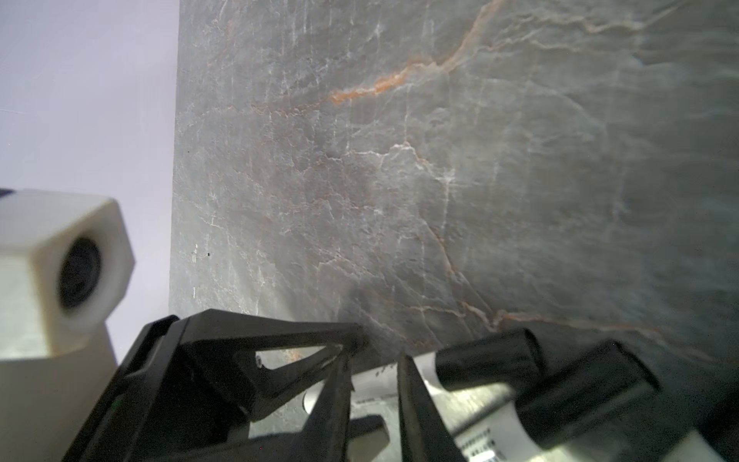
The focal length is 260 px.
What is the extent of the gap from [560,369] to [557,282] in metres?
0.03

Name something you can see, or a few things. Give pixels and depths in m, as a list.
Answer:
- pen [375,380]: 0.115 m

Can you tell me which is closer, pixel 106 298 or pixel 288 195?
pixel 106 298

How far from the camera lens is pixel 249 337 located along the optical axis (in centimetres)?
12.2

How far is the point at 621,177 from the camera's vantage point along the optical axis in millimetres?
70

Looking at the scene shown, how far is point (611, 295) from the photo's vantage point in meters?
0.07

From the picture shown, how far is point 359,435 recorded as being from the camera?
92 millimetres

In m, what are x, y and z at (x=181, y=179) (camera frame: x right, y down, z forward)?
(-0.298, -0.063, 0.401)

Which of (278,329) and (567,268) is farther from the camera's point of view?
(278,329)

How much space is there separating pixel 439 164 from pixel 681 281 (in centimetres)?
7.4

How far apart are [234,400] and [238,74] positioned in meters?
0.25

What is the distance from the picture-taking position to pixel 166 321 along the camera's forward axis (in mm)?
145

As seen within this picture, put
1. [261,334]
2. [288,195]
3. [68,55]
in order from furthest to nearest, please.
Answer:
[68,55], [288,195], [261,334]

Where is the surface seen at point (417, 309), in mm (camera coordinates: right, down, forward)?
(19, 37, 116)

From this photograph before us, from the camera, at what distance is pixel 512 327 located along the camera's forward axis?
0.294ft

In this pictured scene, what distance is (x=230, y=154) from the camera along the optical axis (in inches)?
10.26

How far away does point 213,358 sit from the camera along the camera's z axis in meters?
0.12

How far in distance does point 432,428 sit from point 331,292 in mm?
104
